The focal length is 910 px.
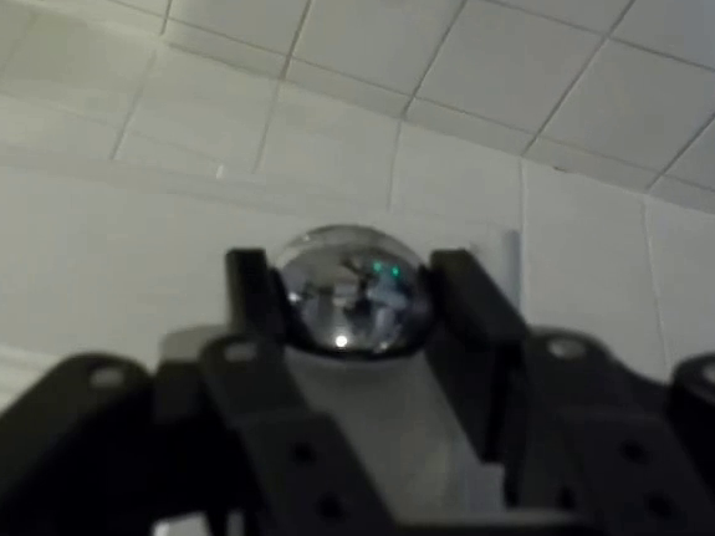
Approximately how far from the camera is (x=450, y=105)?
811mm

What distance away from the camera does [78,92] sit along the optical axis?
28.48 inches

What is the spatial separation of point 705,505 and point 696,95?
0.74 meters

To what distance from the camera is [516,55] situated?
76.6cm

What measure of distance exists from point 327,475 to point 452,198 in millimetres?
705

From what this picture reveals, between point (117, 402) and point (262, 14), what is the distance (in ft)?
2.25

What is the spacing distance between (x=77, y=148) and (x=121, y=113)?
5.7 centimetres

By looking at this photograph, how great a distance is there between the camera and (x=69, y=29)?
76.3cm

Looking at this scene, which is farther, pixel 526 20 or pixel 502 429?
pixel 526 20

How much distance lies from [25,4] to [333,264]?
0.70 metres

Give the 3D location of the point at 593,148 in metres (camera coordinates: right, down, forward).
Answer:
(0.200, -0.105, 0.836)

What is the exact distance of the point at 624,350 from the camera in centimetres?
75.6

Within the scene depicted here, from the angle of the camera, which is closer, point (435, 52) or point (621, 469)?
point (621, 469)

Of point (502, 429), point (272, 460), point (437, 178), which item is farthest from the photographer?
point (437, 178)

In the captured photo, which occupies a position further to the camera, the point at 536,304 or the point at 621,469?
the point at 536,304

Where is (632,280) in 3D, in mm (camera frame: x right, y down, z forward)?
(219, 8, 803)

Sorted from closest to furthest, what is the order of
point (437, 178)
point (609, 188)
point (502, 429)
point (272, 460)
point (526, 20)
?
point (272, 460) → point (502, 429) → point (526, 20) → point (437, 178) → point (609, 188)

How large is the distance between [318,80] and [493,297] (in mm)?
677

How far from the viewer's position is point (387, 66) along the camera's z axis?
0.79 meters

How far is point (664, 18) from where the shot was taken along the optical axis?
0.73 meters

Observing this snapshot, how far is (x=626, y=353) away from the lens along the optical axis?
752 millimetres

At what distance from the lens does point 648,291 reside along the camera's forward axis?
801 mm

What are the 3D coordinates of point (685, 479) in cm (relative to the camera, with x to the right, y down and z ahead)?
(3.2, 2.1, 10.2)
